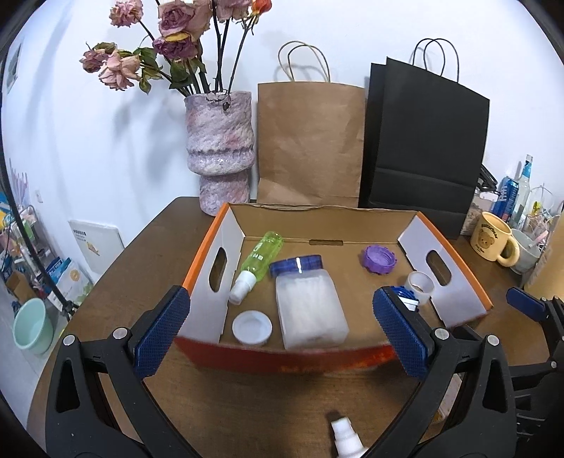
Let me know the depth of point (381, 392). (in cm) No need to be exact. 14 centimeters
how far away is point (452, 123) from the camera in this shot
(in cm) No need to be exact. 27 centimeters
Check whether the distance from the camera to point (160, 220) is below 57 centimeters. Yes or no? Yes
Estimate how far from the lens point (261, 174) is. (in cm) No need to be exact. 43 centimeters
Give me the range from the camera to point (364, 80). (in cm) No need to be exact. 34 centimeters
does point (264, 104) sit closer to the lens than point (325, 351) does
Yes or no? No
